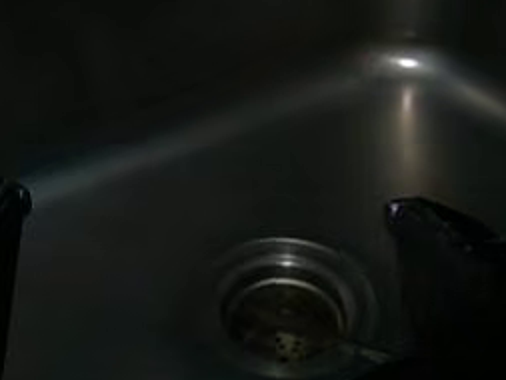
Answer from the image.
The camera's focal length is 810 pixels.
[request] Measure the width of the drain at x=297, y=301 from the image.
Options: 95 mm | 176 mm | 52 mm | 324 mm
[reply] 95 mm
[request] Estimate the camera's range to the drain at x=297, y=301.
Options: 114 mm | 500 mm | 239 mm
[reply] 500 mm
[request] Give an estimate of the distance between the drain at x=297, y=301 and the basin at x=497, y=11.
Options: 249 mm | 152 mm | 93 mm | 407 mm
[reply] 249 mm
